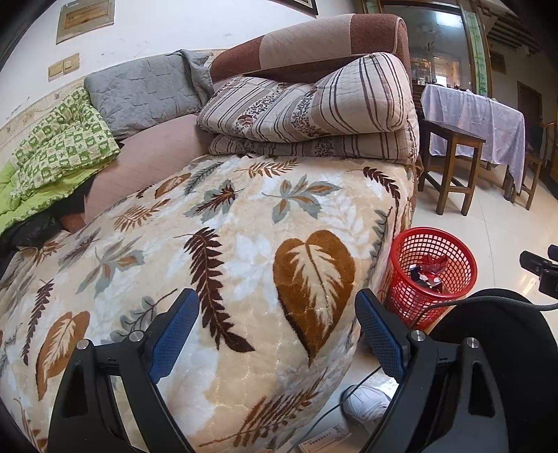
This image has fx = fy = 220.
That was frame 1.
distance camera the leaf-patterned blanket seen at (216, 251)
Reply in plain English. In this image, the depth of the leaf-patterned blanket seen at (216, 251) is roughly 28.6 centimetres.
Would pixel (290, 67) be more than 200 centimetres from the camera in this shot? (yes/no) no
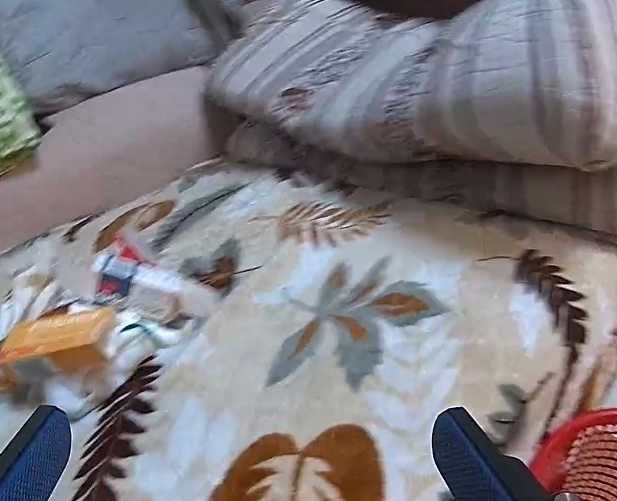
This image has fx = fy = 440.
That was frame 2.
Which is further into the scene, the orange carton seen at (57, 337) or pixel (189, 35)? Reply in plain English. Looking at the orange carton seen at (57, 337) and pixel (189, 35), the one further back is pixel (189, 35).
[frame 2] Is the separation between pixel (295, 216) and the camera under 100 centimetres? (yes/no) yes
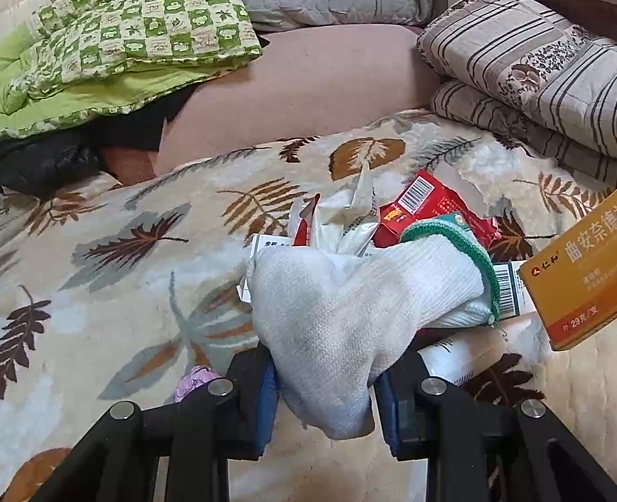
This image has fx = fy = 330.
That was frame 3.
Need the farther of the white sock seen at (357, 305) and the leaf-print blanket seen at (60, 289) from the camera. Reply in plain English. Of the white sock seen at (357, 305) and the leaf-print blanket seen at (60, 289), the one farther from the camera is the leaf-print blanket.
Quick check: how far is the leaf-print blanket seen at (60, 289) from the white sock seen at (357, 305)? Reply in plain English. The distance of the leaf-print blanket seen at (60, 289) from the white sock seen at (357, 305) is about 32.6 centimetres.
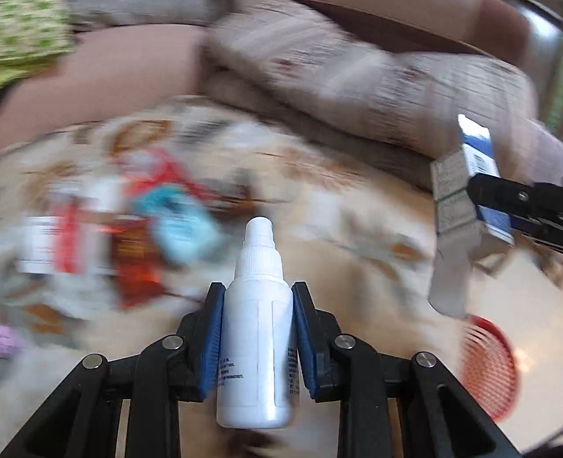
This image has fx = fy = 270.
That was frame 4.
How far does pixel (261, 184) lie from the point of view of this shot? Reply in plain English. The depth of pixel (261, 184) is 36.0 centimetres.
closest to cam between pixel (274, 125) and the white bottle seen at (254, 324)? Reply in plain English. Between pixel (274, 125) and the white bottle seen at (254, 324), the lens is nearest to the white bottle seen at (254, 324).
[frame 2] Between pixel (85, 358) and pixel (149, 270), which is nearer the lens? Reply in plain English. Of pixel (149, 270) and pixel (85, 358), the lower depth value goes to pixel (85, 358).
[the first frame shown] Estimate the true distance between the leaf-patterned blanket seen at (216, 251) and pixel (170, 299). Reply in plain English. A straight line from the leaf-patterned blanket seen at (216, 251) to pixel (170, 299) would be 9.5 centimetres long.
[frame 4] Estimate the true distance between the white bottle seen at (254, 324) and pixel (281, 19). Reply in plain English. The distance from the white bottle seen at (254, 324) to pixel (281, 19) is 70.1 centimetres.
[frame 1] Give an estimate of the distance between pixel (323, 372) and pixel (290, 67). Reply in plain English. Pixel (290, 67) lies at a distance from pixel (323, 372) of about 94.6 centimetres.
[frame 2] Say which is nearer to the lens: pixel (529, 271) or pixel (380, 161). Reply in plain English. Out of pixel (529, 271) and pixel (380, 161), closest to the camera is pixel (529, 271).
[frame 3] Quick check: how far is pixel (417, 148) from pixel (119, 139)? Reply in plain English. distance from pixel (417, 148) to pixel (119, 139) is roughly 49.1 centimetres
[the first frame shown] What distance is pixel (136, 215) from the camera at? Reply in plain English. Pixel (136, 215) lies at roughly 44.3 centimetres from the camera.
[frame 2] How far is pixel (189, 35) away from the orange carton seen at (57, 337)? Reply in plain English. The 3D distance between pixel (189, 35) and the orange carton seen at (57, 337) comes to 84.8 centimetres.
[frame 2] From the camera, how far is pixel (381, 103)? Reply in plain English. The photo places pixel (381, 103) at a depth of 50.0 centimetres.
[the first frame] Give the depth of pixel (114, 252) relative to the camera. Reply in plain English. The distance from the camera to pixel (114, 252) is 32.3 centimetres.
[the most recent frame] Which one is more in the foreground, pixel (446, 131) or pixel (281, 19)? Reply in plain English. Of pixel (446, 131) and pixel (281, 19), the shallower in depth is pixel (446, 131).
